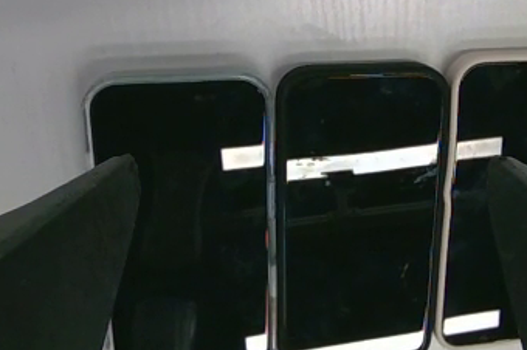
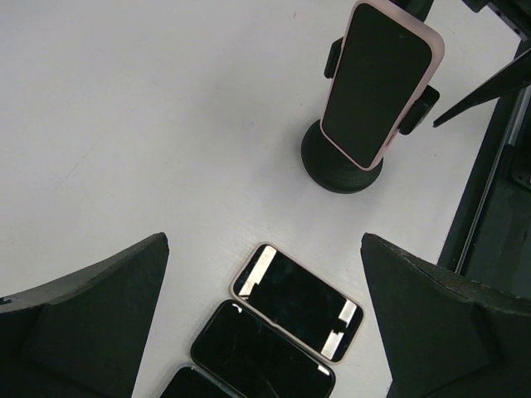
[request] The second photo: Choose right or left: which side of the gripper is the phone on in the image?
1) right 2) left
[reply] 1
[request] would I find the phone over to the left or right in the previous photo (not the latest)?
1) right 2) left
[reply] 1
